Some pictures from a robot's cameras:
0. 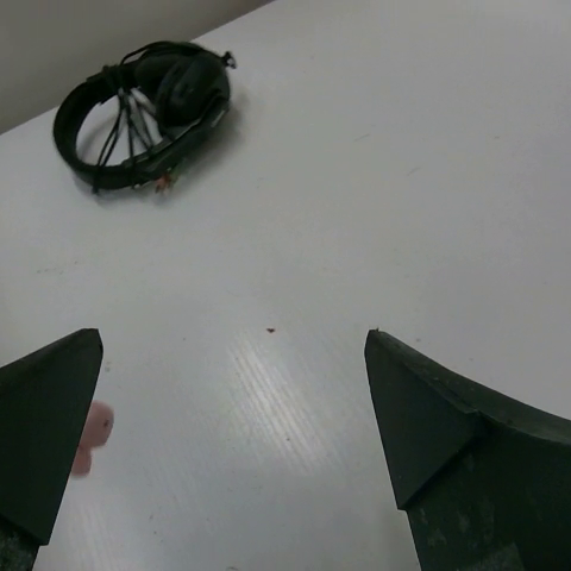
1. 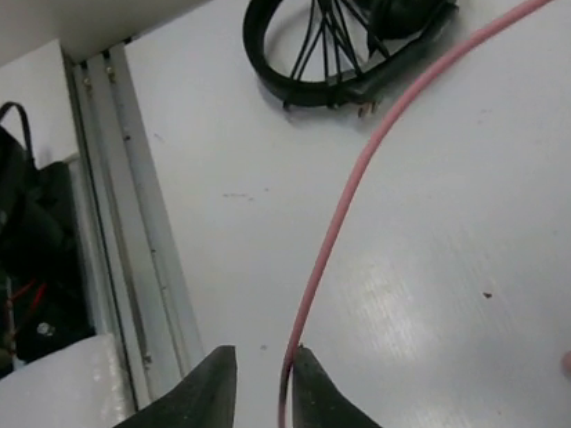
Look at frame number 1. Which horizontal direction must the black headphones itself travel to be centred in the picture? left
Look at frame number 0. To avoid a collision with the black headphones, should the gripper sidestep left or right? right
